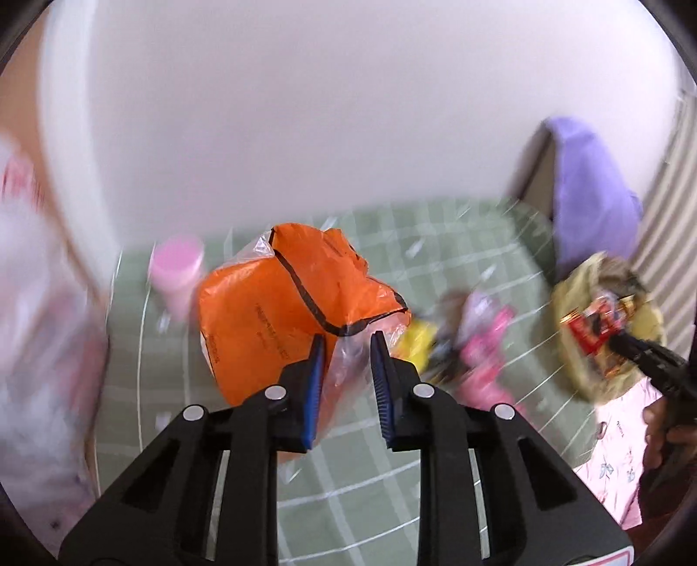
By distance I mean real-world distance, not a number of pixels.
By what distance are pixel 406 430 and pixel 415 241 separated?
28.5cm

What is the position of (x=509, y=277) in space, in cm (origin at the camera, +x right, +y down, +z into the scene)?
(23.1, -0.3, 33.0)

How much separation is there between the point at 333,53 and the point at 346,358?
0.835 feet

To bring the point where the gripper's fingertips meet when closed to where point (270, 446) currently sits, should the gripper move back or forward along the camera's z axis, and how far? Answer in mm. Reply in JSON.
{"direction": "back", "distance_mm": 74}

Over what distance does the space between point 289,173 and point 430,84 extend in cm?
18.9

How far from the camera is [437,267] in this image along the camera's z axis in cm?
32.4

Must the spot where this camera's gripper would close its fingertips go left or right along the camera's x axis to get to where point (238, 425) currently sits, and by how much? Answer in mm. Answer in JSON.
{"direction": "left", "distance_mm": 28}

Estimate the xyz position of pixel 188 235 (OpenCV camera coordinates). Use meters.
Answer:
(-0.187, -0.053, 0.279)

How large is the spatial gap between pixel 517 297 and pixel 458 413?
1.104 feet

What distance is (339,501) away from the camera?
0.154 metres

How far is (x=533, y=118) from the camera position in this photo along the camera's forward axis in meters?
0.286

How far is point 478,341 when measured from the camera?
0.257 m

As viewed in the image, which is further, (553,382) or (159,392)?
(553,382)

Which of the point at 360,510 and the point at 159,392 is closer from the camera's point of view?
the point at 360,510

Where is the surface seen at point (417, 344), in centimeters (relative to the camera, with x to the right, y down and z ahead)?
(6.9, 6.2, 24.7)

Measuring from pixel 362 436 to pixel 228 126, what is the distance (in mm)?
304

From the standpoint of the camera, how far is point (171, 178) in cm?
22.4

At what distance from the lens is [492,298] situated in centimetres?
32.3

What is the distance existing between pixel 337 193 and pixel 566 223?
394mm

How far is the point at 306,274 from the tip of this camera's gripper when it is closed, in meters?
0.043

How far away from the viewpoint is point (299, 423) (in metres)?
0.066

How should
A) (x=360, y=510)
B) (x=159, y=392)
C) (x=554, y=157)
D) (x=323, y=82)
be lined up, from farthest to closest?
(x=554, y=157)
(x=323, y=82)
(x=159, y=392)
(x=360, y=510)

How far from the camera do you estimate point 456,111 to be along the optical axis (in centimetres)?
26.2

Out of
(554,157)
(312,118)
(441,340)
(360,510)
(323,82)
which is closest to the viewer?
(360,510)

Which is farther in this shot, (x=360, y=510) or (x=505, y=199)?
(x=505, y=199)

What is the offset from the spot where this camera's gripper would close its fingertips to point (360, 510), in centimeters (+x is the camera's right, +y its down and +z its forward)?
(1.2, 14.4, 2.0)

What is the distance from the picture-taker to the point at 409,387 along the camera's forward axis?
8.1 centimetres
